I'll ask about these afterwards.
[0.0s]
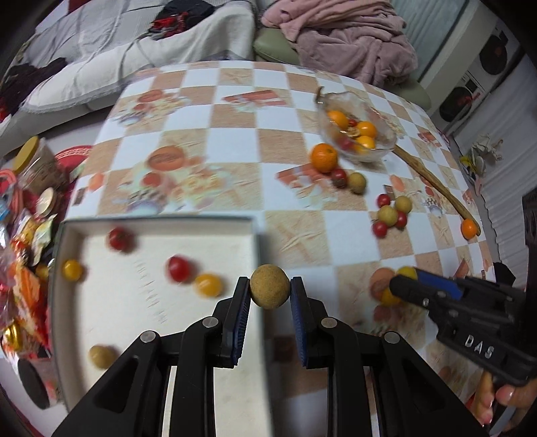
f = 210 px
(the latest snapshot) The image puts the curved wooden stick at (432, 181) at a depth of 28.8 centimeters.
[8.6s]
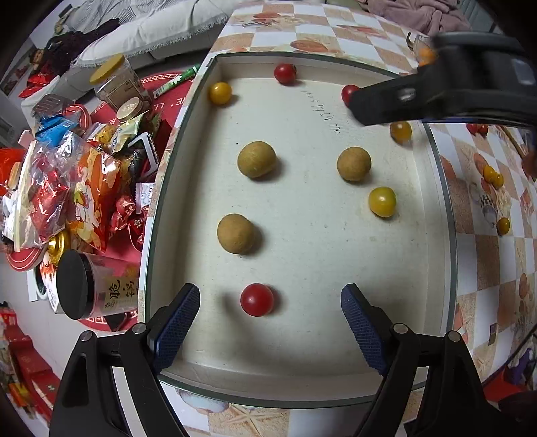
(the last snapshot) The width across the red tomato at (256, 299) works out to 2.1 centimeters.
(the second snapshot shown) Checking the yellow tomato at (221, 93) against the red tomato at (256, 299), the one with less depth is the red tomato.
